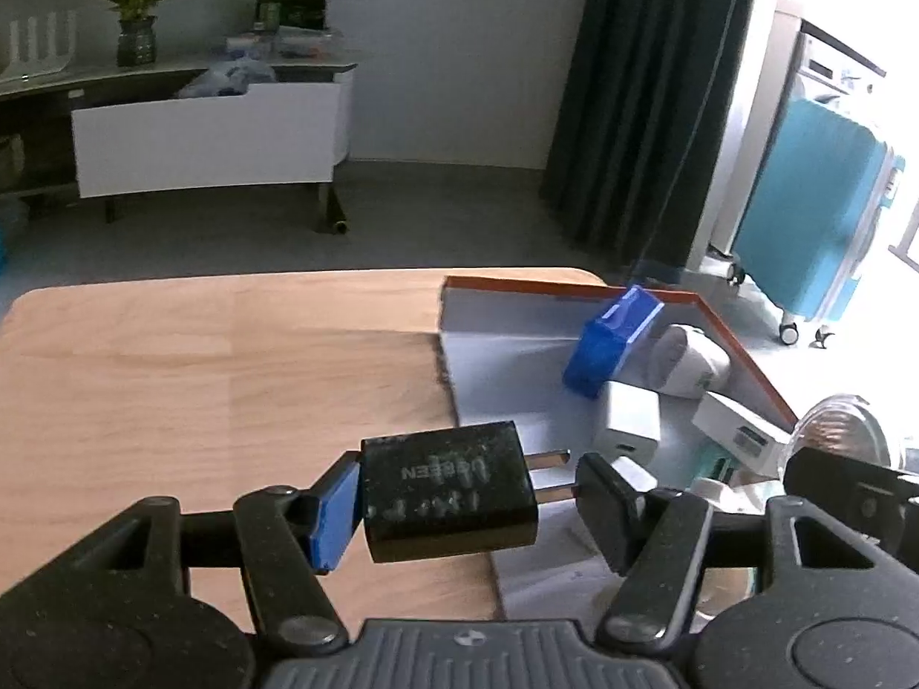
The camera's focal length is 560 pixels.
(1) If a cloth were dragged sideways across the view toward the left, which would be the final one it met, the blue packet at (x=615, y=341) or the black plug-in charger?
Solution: the black plug-in charger
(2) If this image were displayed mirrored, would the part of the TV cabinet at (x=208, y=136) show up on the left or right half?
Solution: right
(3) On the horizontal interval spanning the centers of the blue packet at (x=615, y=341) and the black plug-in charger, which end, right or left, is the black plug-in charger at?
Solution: left
